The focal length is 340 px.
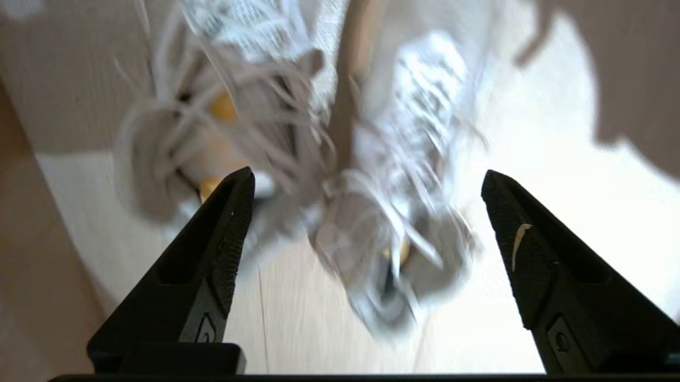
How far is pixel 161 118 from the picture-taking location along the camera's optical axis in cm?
24.8

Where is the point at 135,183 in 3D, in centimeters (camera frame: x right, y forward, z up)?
(-16.3, 27.2, 0.7)

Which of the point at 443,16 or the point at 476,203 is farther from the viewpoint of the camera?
the point at 476,203

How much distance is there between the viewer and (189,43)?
0.23m

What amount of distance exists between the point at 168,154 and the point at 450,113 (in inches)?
9.11

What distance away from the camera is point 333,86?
24.5cm

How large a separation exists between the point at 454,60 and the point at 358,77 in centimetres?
8.1

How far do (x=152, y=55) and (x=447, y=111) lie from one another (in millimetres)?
225

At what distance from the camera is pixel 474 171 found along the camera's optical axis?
0.34m

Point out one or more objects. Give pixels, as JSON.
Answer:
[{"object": "blurred shoes", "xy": [393, 238]}]

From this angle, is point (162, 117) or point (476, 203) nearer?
point (162, 117)

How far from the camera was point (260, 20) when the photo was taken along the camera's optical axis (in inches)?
8.90

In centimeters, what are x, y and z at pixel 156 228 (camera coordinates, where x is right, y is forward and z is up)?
(-16.3, 30.4, -3.3)

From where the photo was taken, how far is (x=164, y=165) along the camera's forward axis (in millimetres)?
268

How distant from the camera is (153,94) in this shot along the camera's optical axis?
9.46 inches

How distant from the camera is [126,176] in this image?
270 millimetres

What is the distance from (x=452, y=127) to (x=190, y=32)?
0.21 m

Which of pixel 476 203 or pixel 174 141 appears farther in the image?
pixel 476 203
